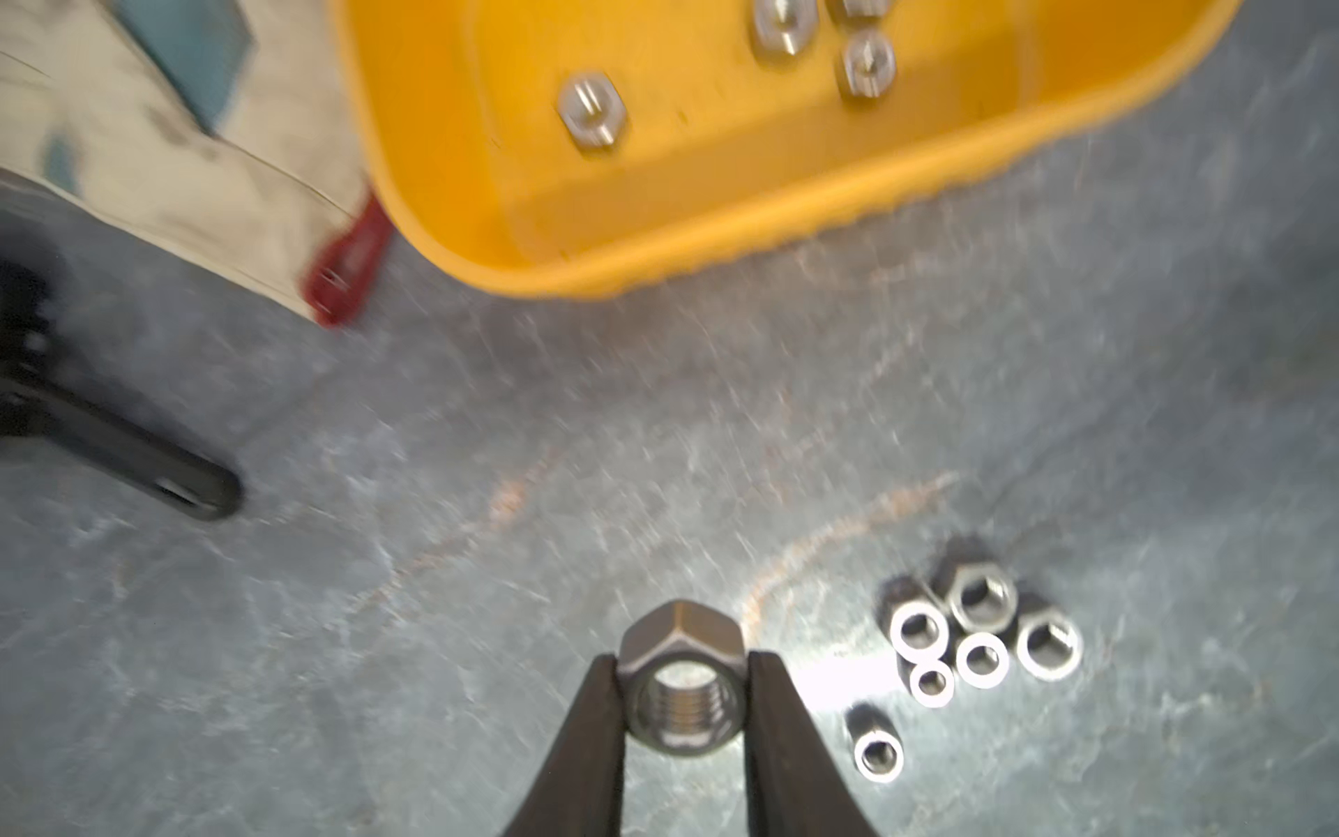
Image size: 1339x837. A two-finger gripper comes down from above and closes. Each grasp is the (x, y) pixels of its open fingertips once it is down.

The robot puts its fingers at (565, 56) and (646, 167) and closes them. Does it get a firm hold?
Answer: Yes

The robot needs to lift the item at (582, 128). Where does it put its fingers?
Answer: [[542, 143], [650, 97]]

